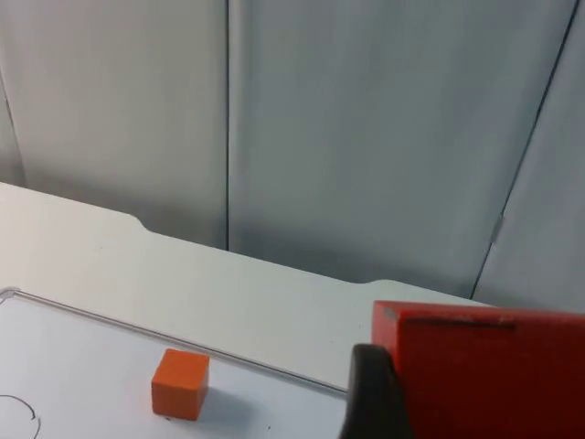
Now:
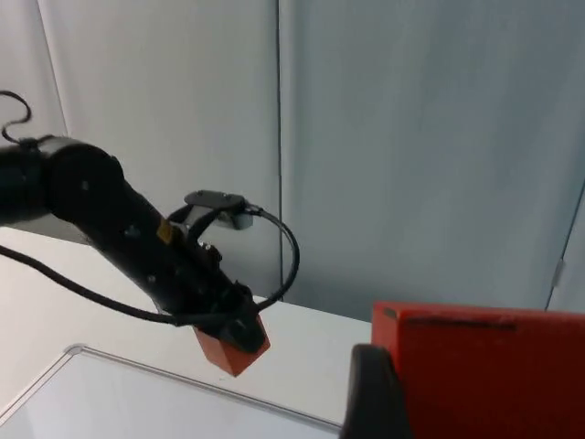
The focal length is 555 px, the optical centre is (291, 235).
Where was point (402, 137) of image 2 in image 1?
[355, 88]
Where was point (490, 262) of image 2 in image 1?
[434, 218]
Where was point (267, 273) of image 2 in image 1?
[212, 218]
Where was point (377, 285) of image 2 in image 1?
[324, 238]
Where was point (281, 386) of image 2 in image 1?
[226, 334]
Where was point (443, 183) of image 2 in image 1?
[394, 137]
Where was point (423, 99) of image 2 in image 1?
[378, 48]
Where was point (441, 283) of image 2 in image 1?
[387, 236]
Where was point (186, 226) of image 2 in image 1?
moved
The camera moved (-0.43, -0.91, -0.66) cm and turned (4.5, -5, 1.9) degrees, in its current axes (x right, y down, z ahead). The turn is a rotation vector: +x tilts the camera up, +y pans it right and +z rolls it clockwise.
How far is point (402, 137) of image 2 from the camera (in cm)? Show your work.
Match in image 1: (355, 88)
Lens distortion: small
Without the rotation = (355, 88) rotated by (-4.5, 5, -1.9) degrees = (399, 129)
Shift in y = 129 - 137 = -8 px, too small to triangulate
Estimated depth ≈ 72.5 cm
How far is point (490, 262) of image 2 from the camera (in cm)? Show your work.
Match in image 1: (434, 218)
Lens distortion: small
Without the rotation = (434, 218) rotated by (-4.5, 5, -1.9) degrees = (487, 256)
Shift in y = 256 - 262 = -6 px, too small to triangulate
Estimated depth ≈ 77.5 cm
